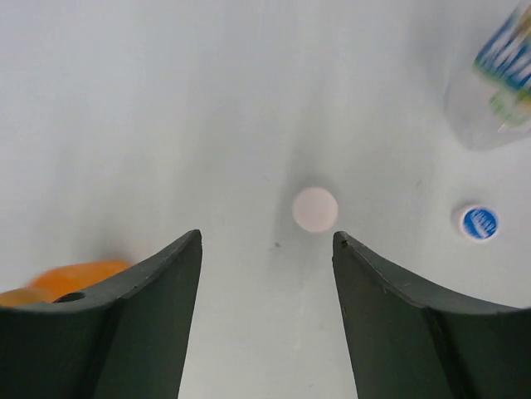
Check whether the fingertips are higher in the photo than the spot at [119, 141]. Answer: no
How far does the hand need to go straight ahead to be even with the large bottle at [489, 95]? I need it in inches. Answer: 3.9 inches
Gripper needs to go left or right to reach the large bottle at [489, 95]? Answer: right
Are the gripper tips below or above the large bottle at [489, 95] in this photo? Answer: below
